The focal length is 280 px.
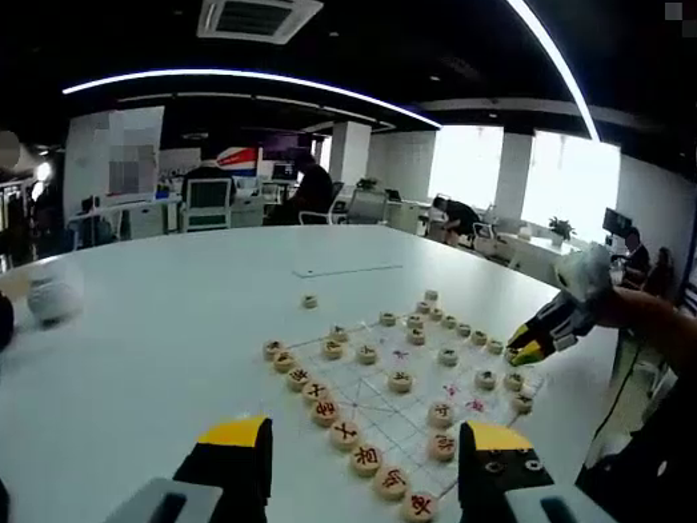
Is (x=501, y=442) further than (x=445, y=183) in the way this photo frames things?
No

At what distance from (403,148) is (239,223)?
427.2 centimetres

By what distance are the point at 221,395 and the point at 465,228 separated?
4.328m

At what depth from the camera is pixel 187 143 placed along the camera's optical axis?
4.864 m

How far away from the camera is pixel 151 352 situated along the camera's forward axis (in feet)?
0.908

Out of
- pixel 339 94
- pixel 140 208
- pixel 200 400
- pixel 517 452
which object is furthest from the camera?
pixel 339 94

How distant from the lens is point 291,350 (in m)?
0.329

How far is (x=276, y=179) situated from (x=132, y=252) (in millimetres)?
2850

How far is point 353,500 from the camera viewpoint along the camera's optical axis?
146mm

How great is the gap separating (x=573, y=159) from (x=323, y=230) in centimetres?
432.4

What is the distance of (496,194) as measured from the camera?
4.278 metres

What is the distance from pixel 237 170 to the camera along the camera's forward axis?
5.511 metres

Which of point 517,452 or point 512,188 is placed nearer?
point 517,452

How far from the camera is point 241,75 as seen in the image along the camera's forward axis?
316.5 cm

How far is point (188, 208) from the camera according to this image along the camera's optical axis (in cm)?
233.8

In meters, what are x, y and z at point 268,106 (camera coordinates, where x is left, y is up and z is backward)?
(1.665, 3.285, -5.079)

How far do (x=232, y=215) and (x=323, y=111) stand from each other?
12.853 feet

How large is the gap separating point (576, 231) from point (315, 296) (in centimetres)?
442.4

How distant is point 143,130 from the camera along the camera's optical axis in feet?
9.008

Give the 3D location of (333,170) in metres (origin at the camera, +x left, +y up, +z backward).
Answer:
(0.345, 2.126, -6.299)

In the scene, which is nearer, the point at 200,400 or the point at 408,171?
the point at 200,400

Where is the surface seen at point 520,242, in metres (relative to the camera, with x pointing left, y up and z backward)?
(-1.413, 0.197, -2.017)

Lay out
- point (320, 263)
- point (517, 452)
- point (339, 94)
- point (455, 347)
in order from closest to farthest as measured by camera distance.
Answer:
point (517, 452)
point (455, 347)
point (320, 263)
point (339, 94)
